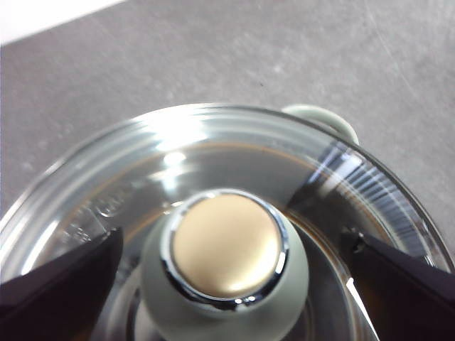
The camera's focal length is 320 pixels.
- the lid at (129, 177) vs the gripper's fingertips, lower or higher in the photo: Higher.
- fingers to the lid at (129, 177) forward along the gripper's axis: 8 centimeters.
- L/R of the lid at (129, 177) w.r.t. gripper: Left.
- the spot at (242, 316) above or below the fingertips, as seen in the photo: Below.
